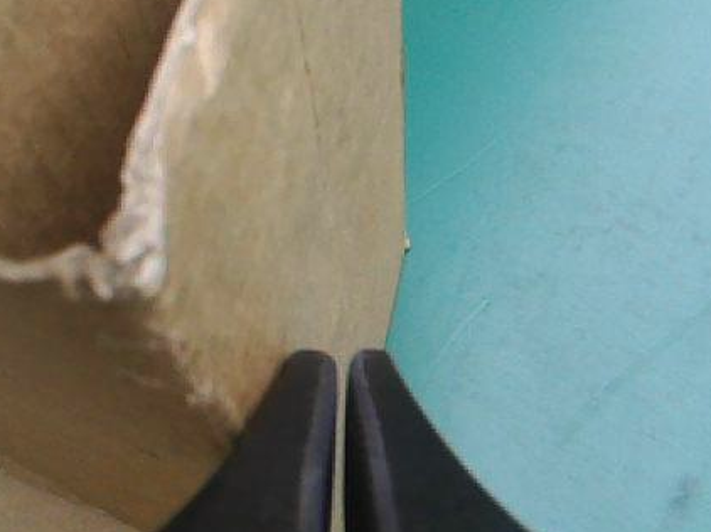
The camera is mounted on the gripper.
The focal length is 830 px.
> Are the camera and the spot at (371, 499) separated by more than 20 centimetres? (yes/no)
No.
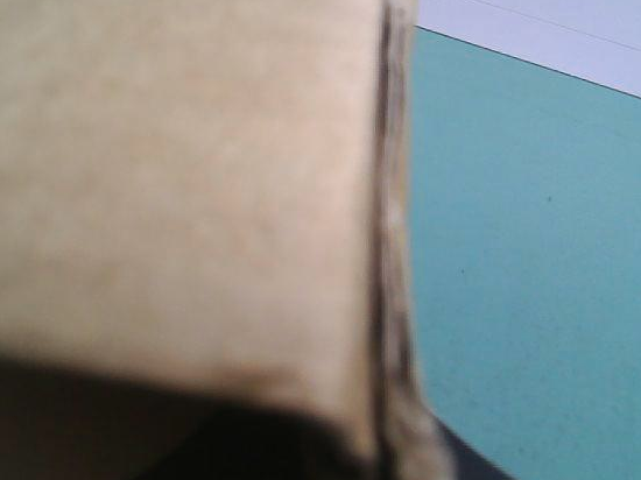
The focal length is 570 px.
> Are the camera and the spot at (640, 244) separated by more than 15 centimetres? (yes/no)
Yes.
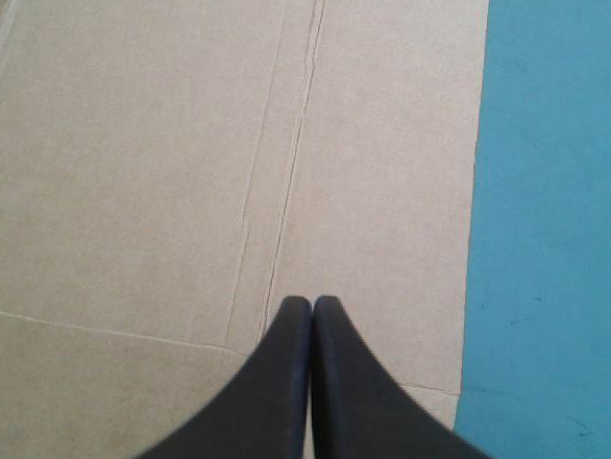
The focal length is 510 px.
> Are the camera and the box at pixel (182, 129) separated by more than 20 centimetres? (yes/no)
Yes.
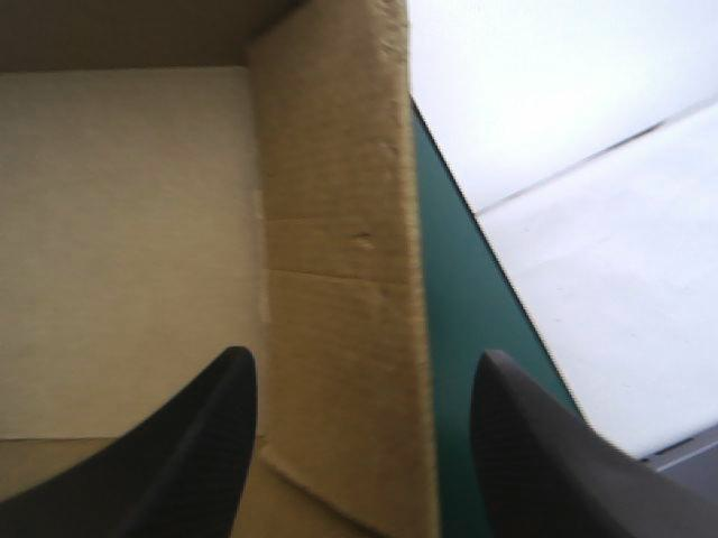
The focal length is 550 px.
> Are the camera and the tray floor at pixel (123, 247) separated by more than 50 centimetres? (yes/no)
No.
